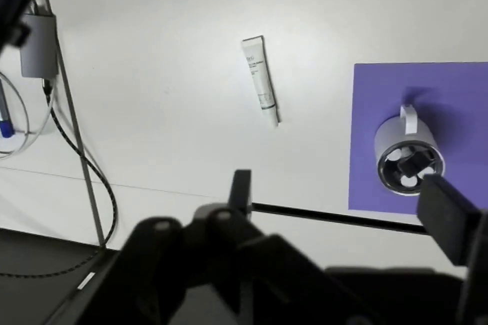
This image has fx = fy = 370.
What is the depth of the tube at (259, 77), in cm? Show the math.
Physical size ≈ 13.3 cm
Endpoints: (251, 37), (268, 121)
Size in pixels = √((268 − 251)² + (121 − 37)²) = 86 px
Distance = focal length × physical size / size in pixels = 370 × 13.3 / 86 = 57.2 cm
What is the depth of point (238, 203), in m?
0.131
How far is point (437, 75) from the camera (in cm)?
52.7
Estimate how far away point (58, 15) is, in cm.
61.3
